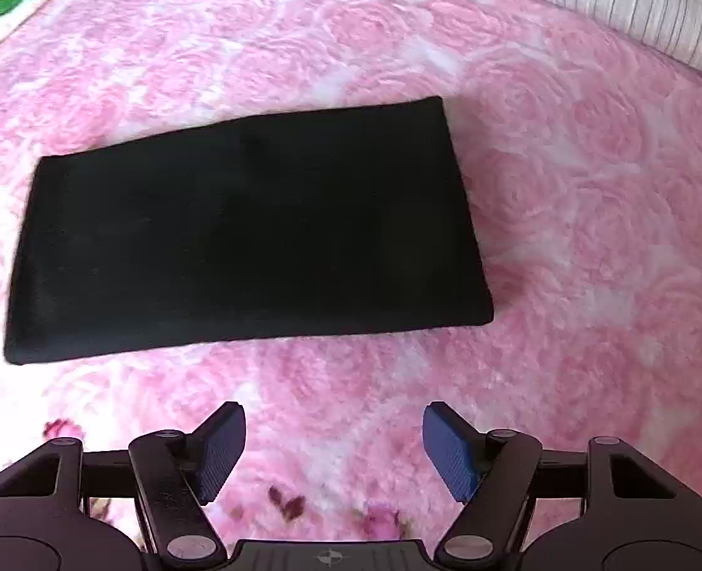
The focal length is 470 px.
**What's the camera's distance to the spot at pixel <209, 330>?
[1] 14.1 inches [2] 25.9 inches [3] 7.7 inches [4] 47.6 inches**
[1] 14.1 inches

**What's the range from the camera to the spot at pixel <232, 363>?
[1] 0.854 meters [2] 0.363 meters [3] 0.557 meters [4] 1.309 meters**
[2] 0.363 meters

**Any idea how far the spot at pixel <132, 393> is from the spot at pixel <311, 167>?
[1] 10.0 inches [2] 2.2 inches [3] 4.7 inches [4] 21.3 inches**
[1] 10.0 inches

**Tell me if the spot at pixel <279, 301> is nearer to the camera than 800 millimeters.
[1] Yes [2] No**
[1] Yes

